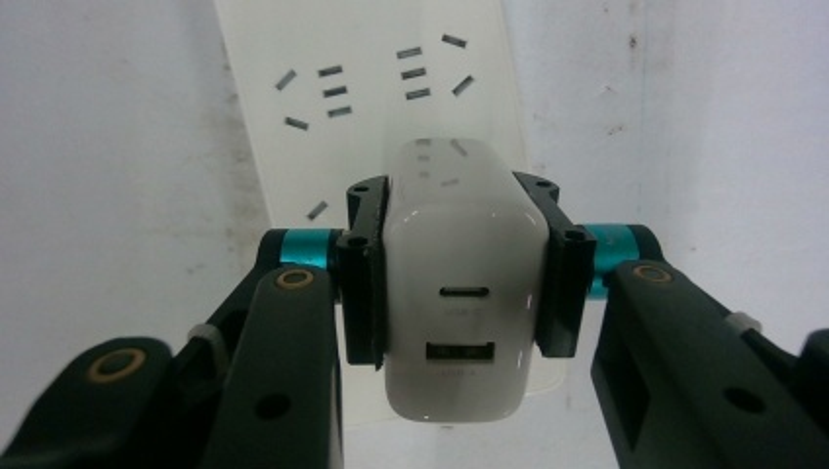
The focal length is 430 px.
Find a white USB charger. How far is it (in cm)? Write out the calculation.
Pixel: (464, 284)
Edges: (388, 279), (540, 279)
Size in pixels = 540 - 388 = 152 px
Real size: about 3.2 cm
Depth = focal length * real size / size in pixels = 430 * 3.2 / 152 = 9.1 cm
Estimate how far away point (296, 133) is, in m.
0.134
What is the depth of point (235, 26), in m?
0.128
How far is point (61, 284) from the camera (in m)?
0.169
